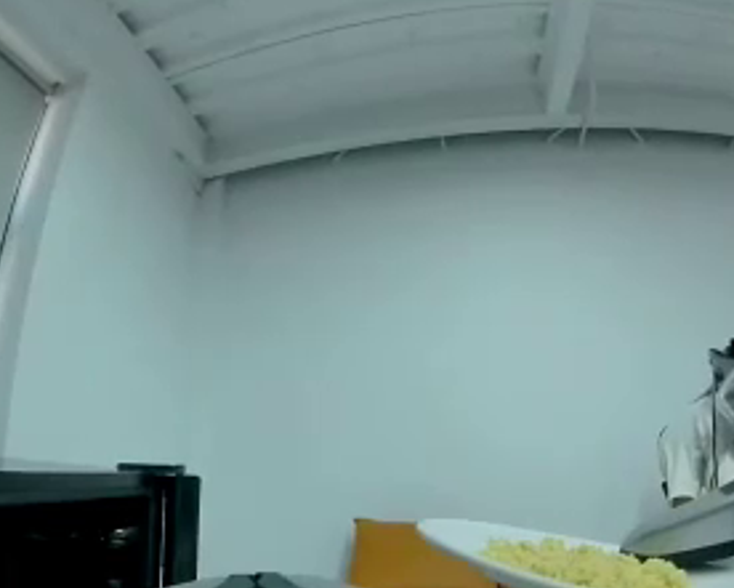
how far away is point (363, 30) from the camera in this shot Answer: 1.84 metres
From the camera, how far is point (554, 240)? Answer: 2.02 metres
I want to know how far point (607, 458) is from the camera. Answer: 1.59 metres
